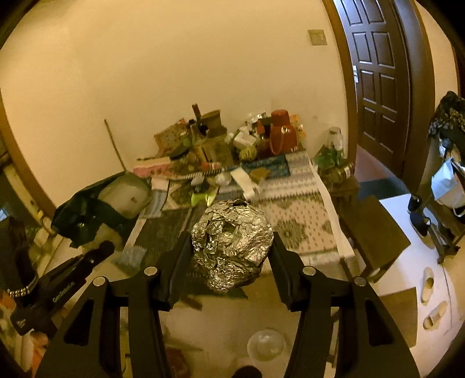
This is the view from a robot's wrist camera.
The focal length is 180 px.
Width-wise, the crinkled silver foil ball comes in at 2 inches.
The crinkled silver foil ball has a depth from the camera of 4 inches.
